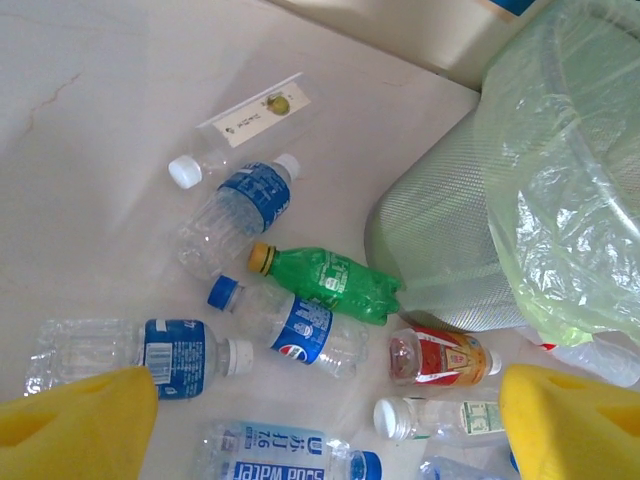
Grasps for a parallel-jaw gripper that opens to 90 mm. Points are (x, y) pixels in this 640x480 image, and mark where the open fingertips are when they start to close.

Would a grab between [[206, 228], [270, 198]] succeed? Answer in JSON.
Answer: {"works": false, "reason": "finger_hits_object"}

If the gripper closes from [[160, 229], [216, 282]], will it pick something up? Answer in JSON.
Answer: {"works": false, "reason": "slips"}

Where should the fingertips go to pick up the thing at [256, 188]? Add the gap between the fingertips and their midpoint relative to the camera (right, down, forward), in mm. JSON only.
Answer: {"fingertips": [[207, 188], [285, 223]], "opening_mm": 86, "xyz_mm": [-74, -34, 403]}

